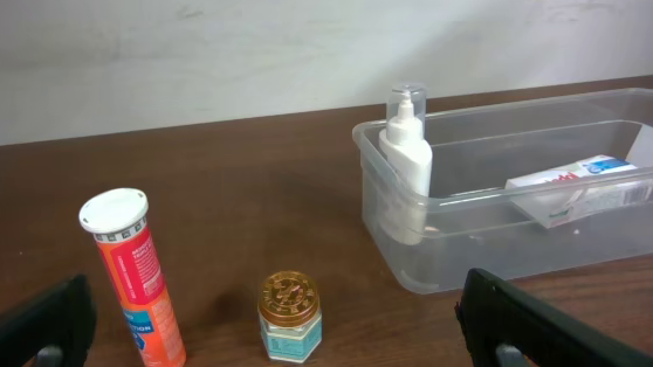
Q1. If I push the toothpaste box near column 556, row 207 from its right side, will it move toward the centre or away from the centre of the photo?
A1. toward the centre

Q2. If the white cap near column 114, row 209 is the target, which direction of camera turn would correct the aim, left or right?
A2. left

Q3. Assuming grippers parked at each side edge of the image and the closer one picks things up, will the right gripper pick up the white cap near column 114, row 209?
A3. no

